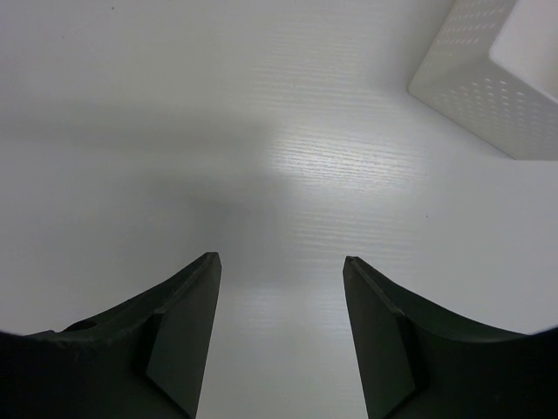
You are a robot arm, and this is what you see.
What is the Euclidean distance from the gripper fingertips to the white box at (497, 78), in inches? 6.4
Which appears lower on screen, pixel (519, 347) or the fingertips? pixel (519, 347)
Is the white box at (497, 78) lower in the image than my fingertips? no
